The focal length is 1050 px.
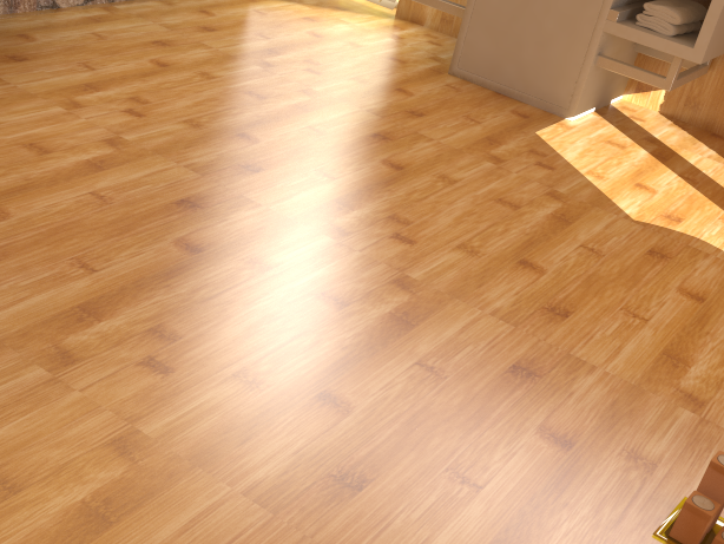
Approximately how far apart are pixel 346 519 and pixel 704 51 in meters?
2.30

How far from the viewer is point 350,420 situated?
5.61 ft

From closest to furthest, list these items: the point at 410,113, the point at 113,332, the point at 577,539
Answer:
the point at 577,539 → the point at 113,332 → the point at 410,113

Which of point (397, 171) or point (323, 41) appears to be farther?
point (323, 41)

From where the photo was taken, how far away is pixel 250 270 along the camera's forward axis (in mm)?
2093

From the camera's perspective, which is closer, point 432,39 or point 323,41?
point 323,41

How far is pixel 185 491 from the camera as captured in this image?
146 centimetres

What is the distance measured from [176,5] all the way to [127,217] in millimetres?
1784

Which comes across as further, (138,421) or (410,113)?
(410,113)

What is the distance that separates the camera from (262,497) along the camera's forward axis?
1.49m

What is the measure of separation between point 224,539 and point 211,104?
1.75 m

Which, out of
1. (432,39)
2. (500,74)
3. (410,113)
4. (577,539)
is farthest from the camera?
(432,39)

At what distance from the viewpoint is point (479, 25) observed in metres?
3.61

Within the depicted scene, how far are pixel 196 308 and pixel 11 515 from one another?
0.64 m

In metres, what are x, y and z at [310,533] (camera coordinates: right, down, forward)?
(-0.07, 0.37, 1.44)

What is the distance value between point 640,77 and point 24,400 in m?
2.46

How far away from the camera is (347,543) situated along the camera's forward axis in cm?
144

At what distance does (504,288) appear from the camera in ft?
7.49

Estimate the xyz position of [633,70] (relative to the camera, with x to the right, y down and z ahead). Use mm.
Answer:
(866, -642, 3412)

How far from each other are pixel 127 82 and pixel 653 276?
1508 mm

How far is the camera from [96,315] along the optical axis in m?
1.82

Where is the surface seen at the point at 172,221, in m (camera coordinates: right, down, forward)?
(-0.40, -0.11, 2.22)

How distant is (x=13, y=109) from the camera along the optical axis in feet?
8.43
